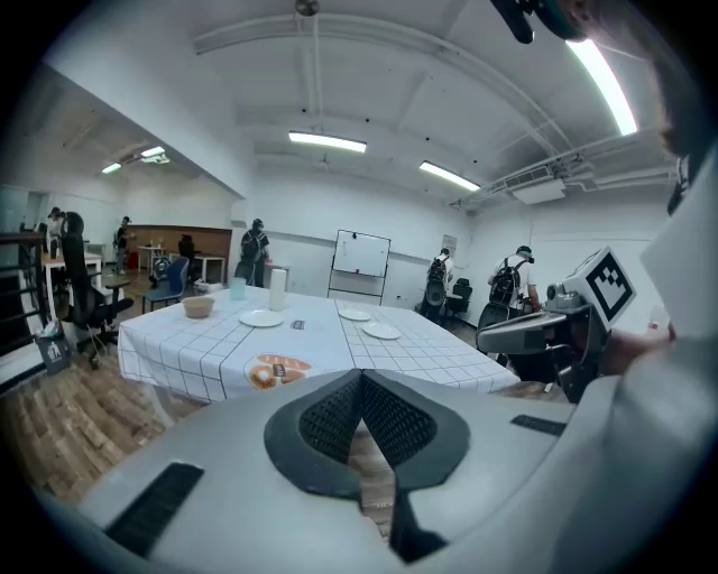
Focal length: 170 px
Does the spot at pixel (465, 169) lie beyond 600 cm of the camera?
No.
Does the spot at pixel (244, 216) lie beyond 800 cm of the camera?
No.
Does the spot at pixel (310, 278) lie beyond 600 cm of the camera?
No.
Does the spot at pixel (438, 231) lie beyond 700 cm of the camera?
No.
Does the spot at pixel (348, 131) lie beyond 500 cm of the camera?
No.
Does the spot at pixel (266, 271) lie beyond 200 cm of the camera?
Yes.
